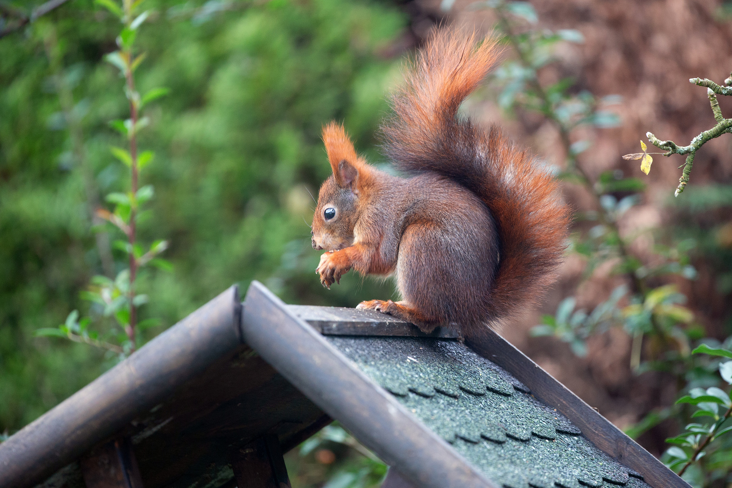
Operator: The weathered wood plank at pixel (360, 322) is how far from the camera? No need to be exact. Say it as you would aloud.
Robot: sixty-nine centimetres
